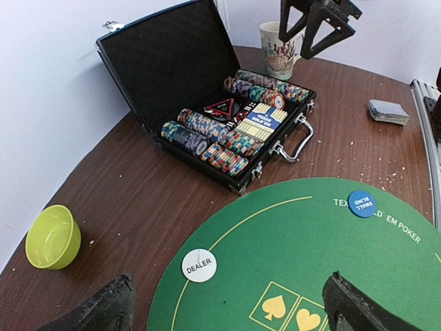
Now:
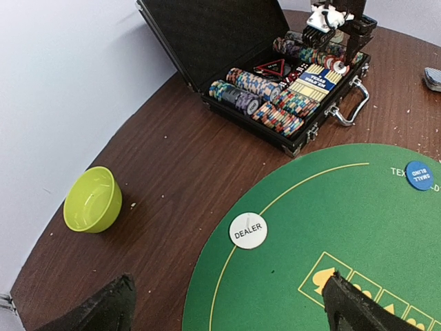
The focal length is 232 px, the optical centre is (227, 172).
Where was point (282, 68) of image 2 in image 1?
[231, 108]
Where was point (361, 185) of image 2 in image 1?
[304, 217]
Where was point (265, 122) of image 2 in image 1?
[212, 163]
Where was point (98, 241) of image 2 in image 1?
[60, 277]
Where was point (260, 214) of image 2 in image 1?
[210, 250]
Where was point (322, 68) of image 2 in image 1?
[268, 107]
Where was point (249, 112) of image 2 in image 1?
[198, 153]
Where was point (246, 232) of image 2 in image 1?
[197, 266]
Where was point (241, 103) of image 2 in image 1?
[190, 145]
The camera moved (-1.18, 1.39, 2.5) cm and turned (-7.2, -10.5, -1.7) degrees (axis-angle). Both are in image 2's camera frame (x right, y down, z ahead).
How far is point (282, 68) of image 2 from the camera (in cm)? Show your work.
Same point in image 1: (231, 108)
Lens distortion: too large to triangulate
Depth ~ 40.6 cm
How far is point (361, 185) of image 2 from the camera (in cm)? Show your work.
Same point in image 1: (304, 217)
Lens distortion: too large to triangulate
Depth ~ 27.8 cm
